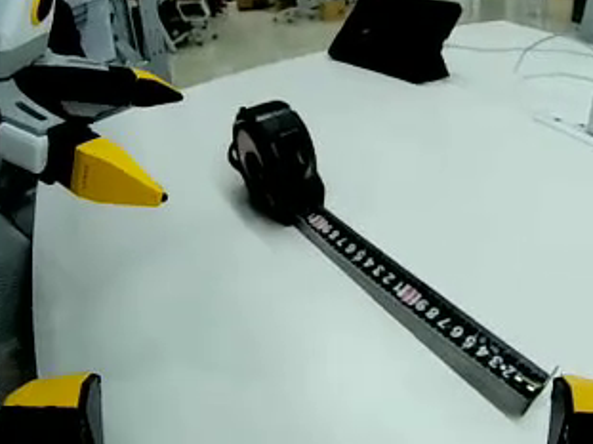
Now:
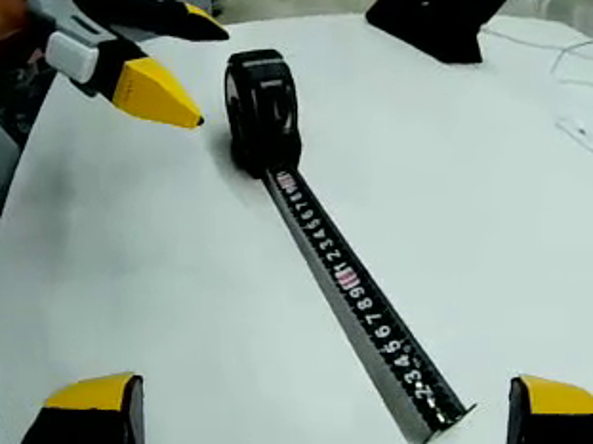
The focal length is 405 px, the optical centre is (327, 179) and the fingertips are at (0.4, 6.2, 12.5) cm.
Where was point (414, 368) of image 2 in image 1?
[494, 354]
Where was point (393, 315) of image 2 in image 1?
[461, 315]
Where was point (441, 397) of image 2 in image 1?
[525, 371]
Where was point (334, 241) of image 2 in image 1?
[385, 265]
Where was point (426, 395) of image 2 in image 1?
[511, 373]
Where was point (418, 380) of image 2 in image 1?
[501, 363]
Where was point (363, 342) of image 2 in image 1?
[444, 345]
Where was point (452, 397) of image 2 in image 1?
[534, 368]
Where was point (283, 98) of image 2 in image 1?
[303, 144]
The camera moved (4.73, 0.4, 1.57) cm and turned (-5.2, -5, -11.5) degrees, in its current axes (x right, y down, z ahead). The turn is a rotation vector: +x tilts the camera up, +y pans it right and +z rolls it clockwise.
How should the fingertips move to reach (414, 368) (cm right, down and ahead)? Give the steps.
Same point in image 1: (494, 354)
Lens distortion: too large to triangulate
Depth ≈ 18.2 cm
Right of the camera ≈ 4.3 cm
Down from the camera ≈ 9.4 cm
Offset = (right, down, depth) - fingertips = (4.3, 9.4, 18.2) - (0.4, 6.2, 12.5) = (3.9, 3.2, 5.7) cm
Between the fingers? no
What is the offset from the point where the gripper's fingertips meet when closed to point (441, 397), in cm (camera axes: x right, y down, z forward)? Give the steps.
Same point in image 1: (525, 371)
Lens distortion: too large to triangulate
Depth ≈ 16.8 cm
Right of the camera ≈ 5.4 cm
Down from the camera ≈ 10.4 cm
Offset = (right, down, depth) - fingertips = (5.4, 10.4, 16.8) - (0.4, 6.2, 12.5) = (5.0, 4.2, 4.3) cm
Between the fingers? no
